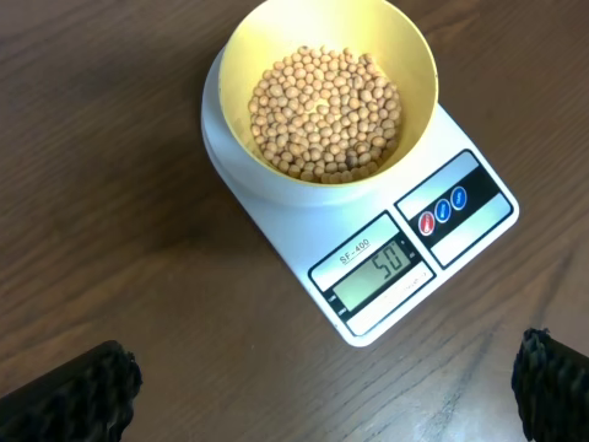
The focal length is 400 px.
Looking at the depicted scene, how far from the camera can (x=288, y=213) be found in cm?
26.2

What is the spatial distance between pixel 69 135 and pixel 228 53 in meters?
0.161

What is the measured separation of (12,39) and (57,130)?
0.288 feet

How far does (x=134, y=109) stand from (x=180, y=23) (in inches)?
3.15

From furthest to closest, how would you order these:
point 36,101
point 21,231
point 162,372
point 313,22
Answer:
point 36,101 > point 21,231 > point 162,372 > point 313,22

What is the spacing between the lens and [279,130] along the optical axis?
0.801 feet

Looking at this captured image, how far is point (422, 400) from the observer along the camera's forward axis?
0.842 ft

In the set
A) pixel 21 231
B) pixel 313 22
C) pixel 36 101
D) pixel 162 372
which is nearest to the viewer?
pixel 313 22

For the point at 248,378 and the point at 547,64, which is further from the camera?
the point at 547,64

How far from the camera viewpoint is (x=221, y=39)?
0.319 meters

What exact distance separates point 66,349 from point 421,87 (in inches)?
11.11

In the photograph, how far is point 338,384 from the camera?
0.262 metres

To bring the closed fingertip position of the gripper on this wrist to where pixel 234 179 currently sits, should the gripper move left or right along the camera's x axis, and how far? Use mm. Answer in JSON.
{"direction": "left", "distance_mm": 45}

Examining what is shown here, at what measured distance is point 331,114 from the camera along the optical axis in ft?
0.824

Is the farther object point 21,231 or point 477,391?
point 21,231

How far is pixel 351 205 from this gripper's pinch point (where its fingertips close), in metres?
0.175

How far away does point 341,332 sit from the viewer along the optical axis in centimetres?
25.3

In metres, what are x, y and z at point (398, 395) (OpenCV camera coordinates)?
(0.069, 0.116, 0.258)

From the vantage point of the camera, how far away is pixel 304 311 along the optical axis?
0.273 metres

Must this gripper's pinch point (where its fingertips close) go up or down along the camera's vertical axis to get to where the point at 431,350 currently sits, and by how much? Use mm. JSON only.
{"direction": "down", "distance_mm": 54}

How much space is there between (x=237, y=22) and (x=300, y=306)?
0.226 meters

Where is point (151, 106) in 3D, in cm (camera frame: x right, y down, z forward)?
(-10.7, -8.7, 31.0)

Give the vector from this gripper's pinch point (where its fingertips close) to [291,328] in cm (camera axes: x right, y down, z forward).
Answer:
(-0.8, 3.9, 17.6)

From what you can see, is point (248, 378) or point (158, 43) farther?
point (158, 43)

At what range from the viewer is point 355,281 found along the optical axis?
25.6 cm

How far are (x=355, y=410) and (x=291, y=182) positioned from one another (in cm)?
15.7

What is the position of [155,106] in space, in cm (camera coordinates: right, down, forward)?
(-10.5, -8.7, 31.0)
